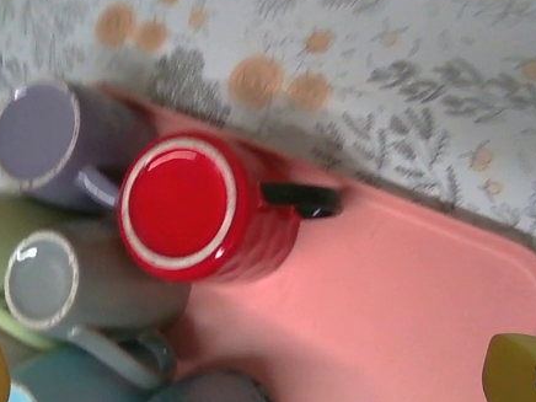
the mug at x=207, y=212 lateral position vs fingertips: 1.7 centimeters to the left
the pink tray at x=365, y=335 distance (gripper tips): 21.6 centimeters
viewer distance to the mug at x=207, y=212: 25.0 centimeters
